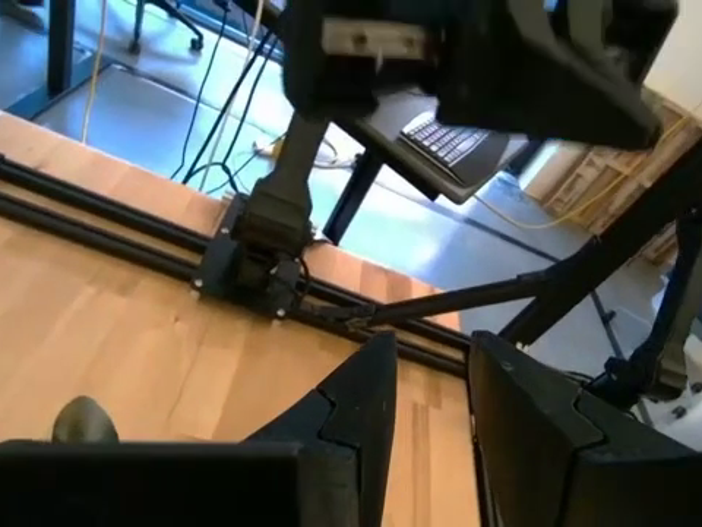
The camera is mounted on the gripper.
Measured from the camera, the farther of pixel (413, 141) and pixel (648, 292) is pixel (648, 292).
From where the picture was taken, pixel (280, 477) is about 0.036 meters away.
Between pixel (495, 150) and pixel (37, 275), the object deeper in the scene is pixel (495, 150).
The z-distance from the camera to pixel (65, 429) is 0.298 meters.
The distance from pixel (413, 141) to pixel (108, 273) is 0.678 meters.
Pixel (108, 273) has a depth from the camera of 0.578 meters.
